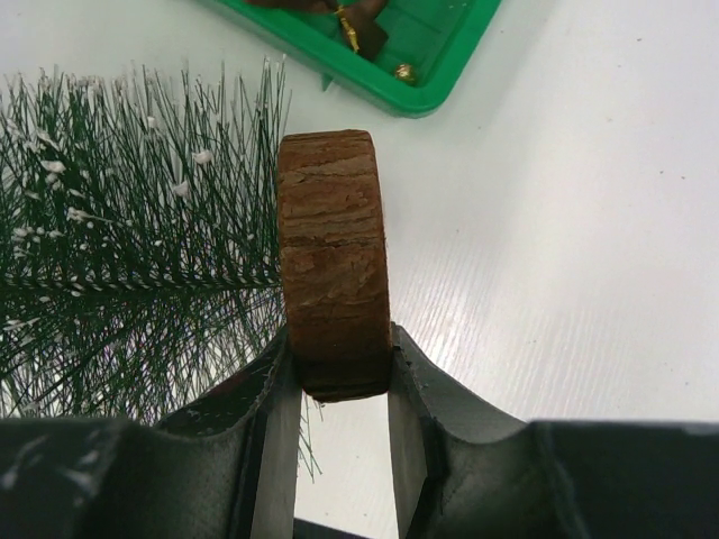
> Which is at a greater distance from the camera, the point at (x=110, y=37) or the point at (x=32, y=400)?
the point at (x=110, y=37)
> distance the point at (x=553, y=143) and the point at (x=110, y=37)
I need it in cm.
approximately 27.9 cm
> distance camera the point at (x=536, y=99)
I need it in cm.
approximately 27.4 cm
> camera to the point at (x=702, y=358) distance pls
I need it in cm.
approximately 28.5 cm
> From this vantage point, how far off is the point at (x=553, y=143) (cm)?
approximately 27.6 cm
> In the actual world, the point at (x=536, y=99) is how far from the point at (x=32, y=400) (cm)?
approximately 30.3 cm
